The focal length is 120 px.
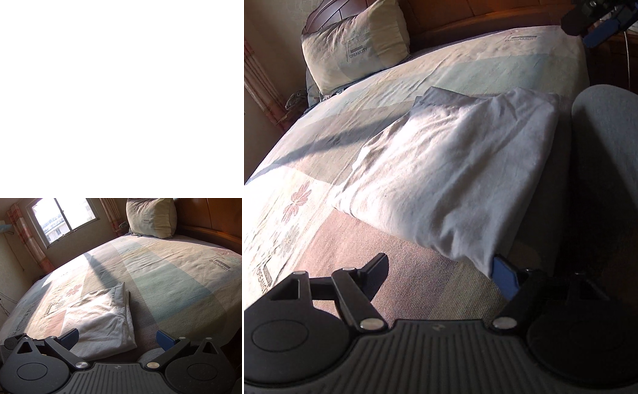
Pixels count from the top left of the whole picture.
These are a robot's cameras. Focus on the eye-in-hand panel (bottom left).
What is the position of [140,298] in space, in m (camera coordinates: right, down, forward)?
(0.059, 0.006, 0.366)

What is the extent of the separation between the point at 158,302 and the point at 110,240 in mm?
2485

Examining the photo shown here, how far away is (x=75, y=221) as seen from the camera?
2247 mm

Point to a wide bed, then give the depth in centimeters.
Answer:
(179, 274), 37.3 centimeters

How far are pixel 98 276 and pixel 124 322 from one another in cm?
41.3

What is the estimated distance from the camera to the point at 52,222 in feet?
6.95

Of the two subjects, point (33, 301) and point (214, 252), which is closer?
point (214, 252)

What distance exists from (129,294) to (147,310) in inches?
4.24

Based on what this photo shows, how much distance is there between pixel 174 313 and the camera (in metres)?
0.27

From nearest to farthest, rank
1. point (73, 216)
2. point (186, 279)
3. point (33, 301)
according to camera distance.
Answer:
1. point (186, 279)
2. point (33, 301)
3. point (73, 216)

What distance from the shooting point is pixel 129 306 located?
35.7 centimetres

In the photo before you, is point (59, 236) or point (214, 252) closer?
point (214, 252)

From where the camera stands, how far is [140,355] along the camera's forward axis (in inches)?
8.91

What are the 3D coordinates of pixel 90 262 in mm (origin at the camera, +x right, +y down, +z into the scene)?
(-245, -275, 942)

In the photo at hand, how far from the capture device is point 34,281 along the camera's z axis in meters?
2.38

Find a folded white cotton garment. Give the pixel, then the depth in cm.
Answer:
(104,320), 31.2 cm

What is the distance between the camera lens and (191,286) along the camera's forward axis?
31.0 cm

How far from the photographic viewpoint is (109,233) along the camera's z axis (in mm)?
2382

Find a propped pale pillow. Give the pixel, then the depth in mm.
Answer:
(151, 216), 713 mm

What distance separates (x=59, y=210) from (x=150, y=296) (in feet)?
9.86
